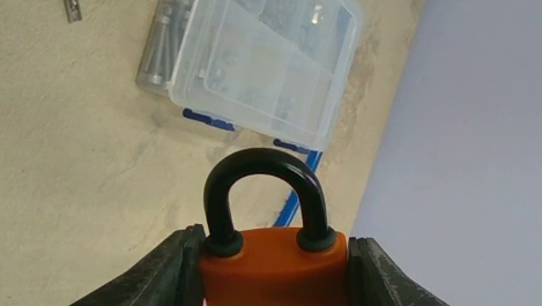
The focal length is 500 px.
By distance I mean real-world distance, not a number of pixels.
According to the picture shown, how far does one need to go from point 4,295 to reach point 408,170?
0.573 m

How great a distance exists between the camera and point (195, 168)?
37.3cm

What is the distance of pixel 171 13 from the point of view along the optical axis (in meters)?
0.292

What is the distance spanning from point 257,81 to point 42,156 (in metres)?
0.140

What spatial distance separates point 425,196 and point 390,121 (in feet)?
0.426

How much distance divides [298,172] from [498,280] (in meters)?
0.603

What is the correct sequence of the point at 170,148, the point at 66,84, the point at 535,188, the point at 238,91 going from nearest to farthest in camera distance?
the point at 66,84 → the point at 238,91 → the point at 170,148 → the point at 535,188

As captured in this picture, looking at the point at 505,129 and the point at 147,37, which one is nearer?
the point at 147,37

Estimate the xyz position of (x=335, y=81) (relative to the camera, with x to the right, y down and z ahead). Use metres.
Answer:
(0.058, -0.063, 0.435)

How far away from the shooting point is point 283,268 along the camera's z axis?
0.131m

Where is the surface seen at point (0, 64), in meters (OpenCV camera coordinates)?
(-0.123, -0.041, 0.236)

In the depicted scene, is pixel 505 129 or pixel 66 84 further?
pixel 505 129

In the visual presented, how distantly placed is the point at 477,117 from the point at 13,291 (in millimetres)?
622

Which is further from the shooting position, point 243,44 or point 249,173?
point 243,44

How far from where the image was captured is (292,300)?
13.3 cm

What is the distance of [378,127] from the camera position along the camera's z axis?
0.683 metres

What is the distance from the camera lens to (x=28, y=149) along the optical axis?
0.258 meters

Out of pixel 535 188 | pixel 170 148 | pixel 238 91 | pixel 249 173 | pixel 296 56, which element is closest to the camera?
pixel 249 173

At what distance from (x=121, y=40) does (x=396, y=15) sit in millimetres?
447

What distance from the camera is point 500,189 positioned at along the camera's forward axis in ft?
2.157

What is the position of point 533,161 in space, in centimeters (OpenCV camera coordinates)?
(35.6, 1.1, 64.8)

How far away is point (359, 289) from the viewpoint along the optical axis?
4.55 inches

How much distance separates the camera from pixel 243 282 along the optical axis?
0.132m
